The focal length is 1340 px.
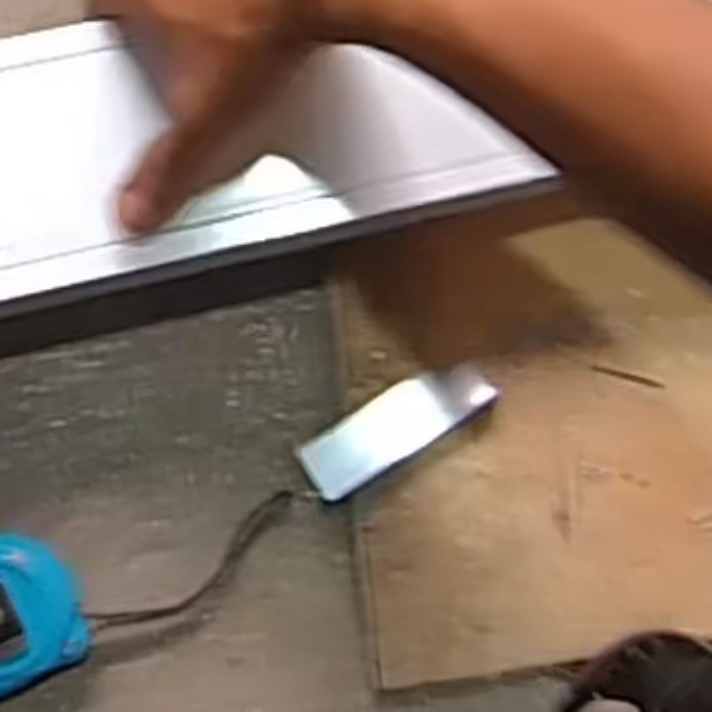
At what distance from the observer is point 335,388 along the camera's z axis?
0.627 meters

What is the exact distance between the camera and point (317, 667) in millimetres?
621

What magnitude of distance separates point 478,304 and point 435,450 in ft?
0.234

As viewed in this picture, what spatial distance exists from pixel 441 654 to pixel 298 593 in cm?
7.4

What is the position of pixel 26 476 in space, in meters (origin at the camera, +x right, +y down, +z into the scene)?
(-0.149, 0.055, 0.609)

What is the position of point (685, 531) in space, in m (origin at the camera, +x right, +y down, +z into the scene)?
(0.159, 0.084, 0.639)

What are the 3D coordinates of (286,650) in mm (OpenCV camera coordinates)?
(-32, 137, 618)

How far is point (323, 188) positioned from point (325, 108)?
0.117 feet

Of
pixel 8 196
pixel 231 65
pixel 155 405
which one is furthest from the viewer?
pixel 155 405

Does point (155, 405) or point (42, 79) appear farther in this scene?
point (155, 405)

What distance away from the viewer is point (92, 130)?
0.555 m

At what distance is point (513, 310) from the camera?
2.037ft

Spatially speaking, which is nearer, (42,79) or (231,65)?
(231,65)

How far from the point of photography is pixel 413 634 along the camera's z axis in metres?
0.628

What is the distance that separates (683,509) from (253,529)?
20.6cm

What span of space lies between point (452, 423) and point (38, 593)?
201 millimetres

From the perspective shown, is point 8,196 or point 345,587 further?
point 345,587

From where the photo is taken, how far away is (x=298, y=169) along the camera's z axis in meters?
0.561

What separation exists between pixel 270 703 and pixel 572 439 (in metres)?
0.187

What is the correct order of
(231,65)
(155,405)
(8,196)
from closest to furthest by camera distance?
(231,65), (8,196), (155,405)

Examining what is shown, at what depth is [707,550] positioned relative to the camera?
0.641 meters

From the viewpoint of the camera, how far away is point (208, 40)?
48.7 cm

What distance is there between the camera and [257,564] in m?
0.617
